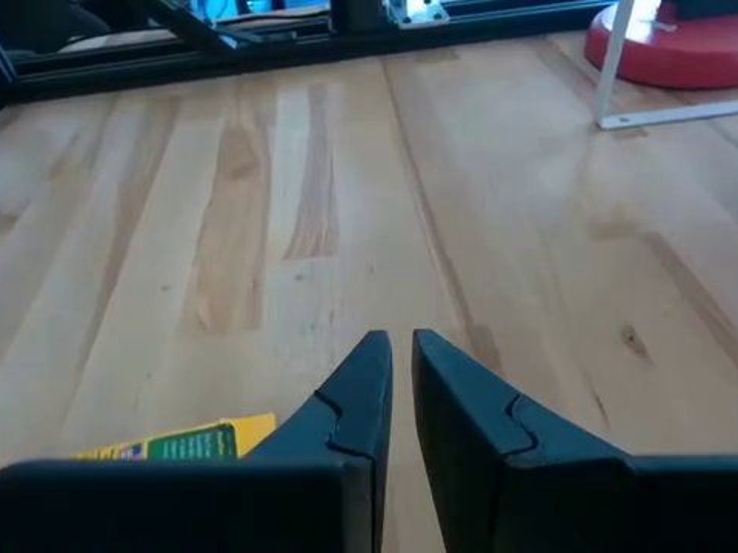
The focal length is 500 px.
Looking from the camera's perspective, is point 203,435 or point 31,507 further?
point 203,435

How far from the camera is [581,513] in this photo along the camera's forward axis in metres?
0.04

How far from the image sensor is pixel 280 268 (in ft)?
0.92

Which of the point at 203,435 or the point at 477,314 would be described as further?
the point at 477,314

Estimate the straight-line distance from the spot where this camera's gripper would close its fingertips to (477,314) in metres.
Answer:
0.14

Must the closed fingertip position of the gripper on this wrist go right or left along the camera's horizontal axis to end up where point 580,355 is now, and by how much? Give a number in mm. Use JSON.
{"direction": "right", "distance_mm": 85}

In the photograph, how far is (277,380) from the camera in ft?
0.75

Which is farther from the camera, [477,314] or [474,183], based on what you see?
[474,183]

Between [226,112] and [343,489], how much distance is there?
0.44 metres

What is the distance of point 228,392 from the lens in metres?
0.23

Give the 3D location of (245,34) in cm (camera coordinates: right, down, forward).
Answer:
(-11.9, -23.3, 47.8)

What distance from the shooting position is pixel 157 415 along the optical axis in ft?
0.72

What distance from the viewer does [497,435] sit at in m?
0.06

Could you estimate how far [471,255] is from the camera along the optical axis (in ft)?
0.90

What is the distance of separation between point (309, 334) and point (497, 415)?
182mm

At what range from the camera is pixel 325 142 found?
1.242ft

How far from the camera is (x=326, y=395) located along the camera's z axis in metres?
0.07

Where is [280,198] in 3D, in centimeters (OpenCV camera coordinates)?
(-5.8, -5.1, 33.0)

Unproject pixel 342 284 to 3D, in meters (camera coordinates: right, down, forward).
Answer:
(-0.014, 0.004, 0.267)

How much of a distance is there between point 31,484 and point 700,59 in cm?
47.1

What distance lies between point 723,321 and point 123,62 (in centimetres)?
53.5

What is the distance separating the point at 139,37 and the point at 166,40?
52 millimetres

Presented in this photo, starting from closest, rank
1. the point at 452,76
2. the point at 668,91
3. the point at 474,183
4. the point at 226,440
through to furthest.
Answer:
the point at 226,440, the point at 474,183, the point at 668,91, the point at 452,76

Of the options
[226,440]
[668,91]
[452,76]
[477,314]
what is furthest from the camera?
[452,76]

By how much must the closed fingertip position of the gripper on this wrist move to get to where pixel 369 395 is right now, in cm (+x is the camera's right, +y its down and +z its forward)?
(-0.9, 0.0, -3.5)

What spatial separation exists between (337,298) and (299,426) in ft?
0.64

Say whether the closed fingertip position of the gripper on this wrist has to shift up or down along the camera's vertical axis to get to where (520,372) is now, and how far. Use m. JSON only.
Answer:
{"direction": "down", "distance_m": 0.024}
